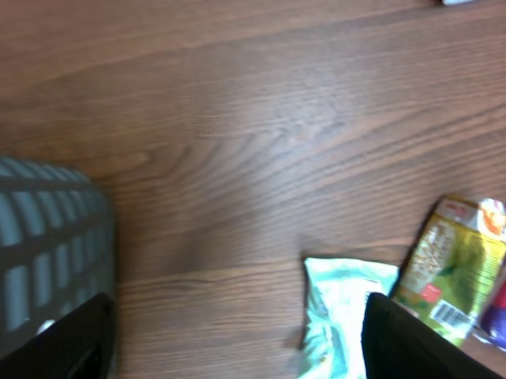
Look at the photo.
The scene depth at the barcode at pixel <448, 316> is 278 mm.
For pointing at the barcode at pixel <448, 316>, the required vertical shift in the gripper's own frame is down.
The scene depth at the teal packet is 308 mm.
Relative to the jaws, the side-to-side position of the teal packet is 99 mm to the right.
